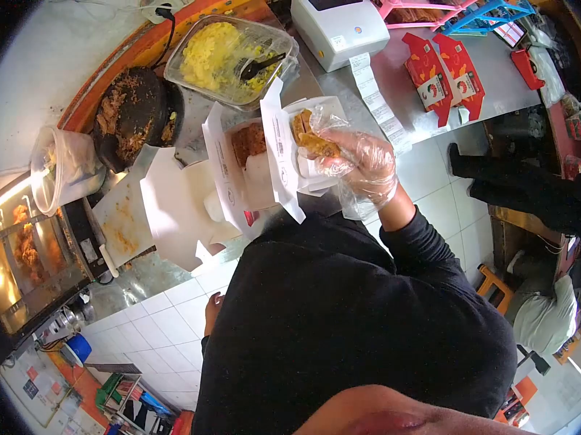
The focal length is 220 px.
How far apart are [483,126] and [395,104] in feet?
3.84

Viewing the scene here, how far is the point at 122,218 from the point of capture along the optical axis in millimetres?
566

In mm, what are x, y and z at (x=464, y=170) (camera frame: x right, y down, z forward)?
(1240, -349, 1216)

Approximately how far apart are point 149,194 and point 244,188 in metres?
0.21

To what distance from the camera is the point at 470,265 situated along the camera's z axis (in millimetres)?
1425

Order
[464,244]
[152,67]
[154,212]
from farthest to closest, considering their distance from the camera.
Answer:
[464,244] > [152,67] > [154,212]

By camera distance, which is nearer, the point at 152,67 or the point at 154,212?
the point at 154,212

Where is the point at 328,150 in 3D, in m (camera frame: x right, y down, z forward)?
(0.037, -0.068, 0.218)

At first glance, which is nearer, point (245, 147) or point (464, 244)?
point (245, 147)

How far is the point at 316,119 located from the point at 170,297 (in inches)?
72.55

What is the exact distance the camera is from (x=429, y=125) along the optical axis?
21.30 inches

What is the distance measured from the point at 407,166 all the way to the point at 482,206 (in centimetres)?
73.1

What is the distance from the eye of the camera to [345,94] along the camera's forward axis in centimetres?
53.7

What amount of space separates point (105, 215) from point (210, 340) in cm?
63.4

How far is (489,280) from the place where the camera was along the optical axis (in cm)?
125.6

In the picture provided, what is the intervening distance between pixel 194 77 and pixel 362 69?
42.7 centimetres

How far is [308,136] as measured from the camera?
0.724 feet

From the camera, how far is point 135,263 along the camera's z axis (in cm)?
61.5

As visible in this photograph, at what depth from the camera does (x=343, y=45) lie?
38.3 centimetres

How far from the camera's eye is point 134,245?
0.58m

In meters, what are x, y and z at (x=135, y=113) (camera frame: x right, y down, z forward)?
(-0.434, -0.289, 0.462)

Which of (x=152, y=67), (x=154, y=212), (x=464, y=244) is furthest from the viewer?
(x=464, y=244)
